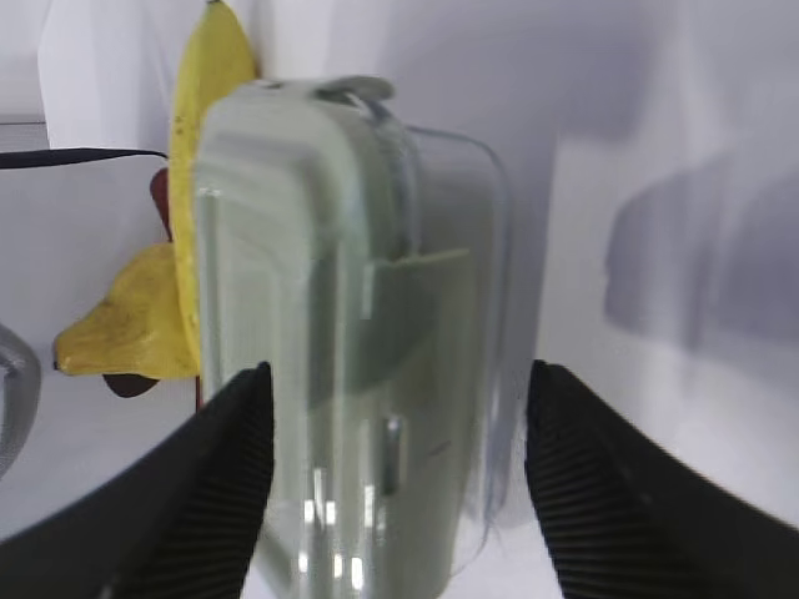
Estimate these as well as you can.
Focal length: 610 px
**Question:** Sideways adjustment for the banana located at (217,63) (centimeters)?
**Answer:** Left 7.1 cm

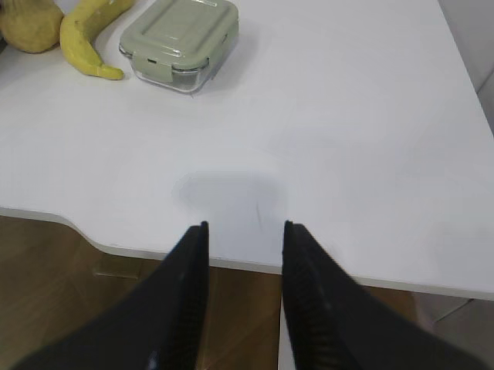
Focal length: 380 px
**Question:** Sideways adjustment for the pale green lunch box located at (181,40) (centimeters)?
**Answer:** Left 6.3 cm

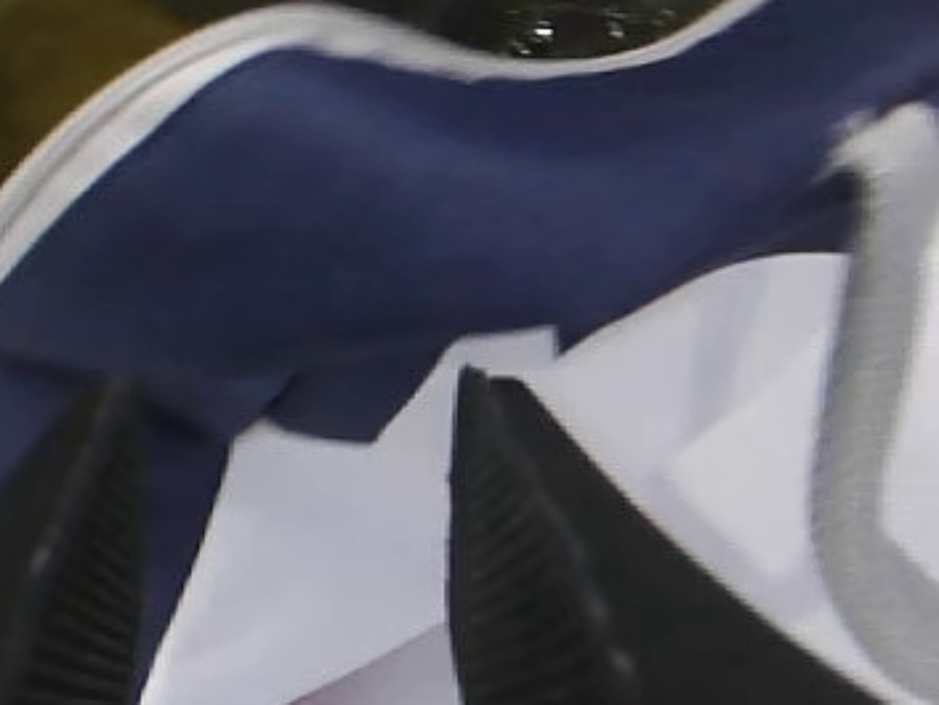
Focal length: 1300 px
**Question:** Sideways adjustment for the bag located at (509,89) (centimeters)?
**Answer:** Right 3.1 cm

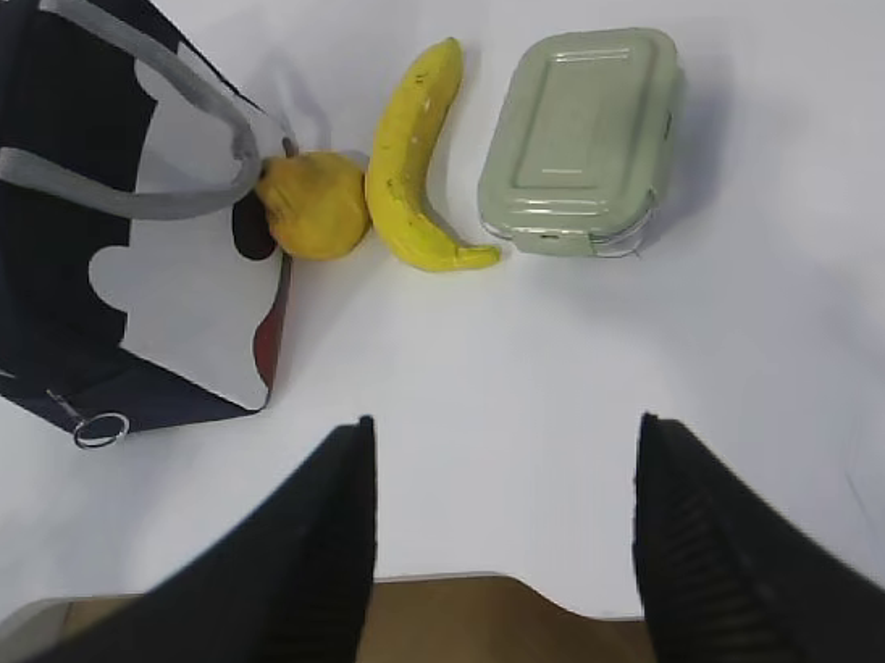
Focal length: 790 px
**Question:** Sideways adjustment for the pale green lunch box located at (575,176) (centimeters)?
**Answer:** Right 4.7 cm

